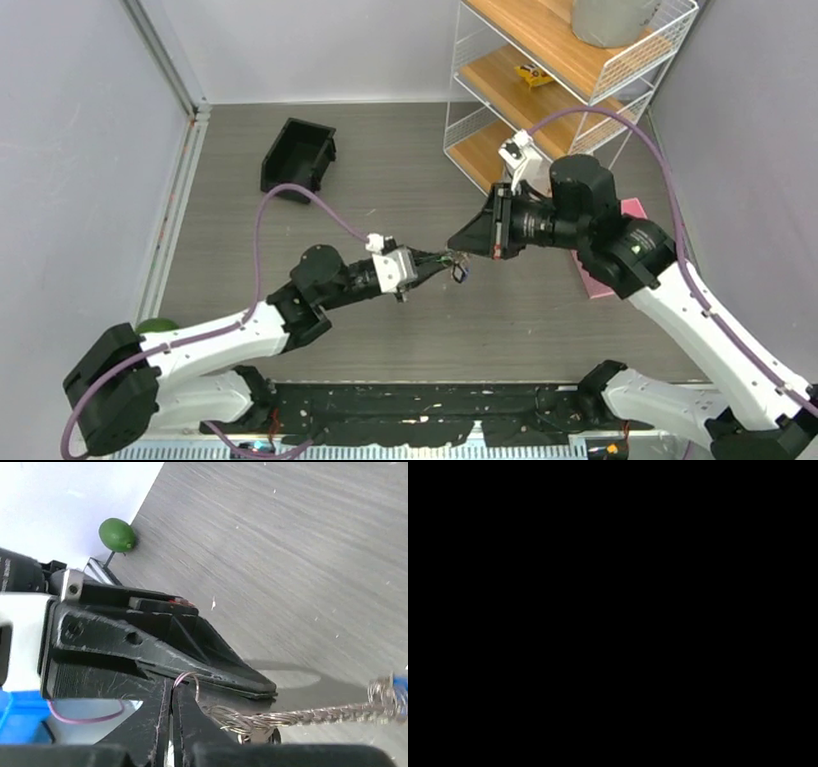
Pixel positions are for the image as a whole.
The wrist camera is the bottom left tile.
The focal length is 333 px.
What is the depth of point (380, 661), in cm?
36.1
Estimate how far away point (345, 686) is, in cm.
38.2
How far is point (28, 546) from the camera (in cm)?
69.5
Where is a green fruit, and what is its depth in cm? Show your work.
Pixel: (118, 534)
Opposite edges: (101, 523), (134, 547)
Size in pixels = √((134 - 101)² + (547 - 523)²) = 41 px
True size ≈ 8.1 cm
Depth = focal length · true size / size in pixels = 333 · 8.1 / 41 = 65.8 cm
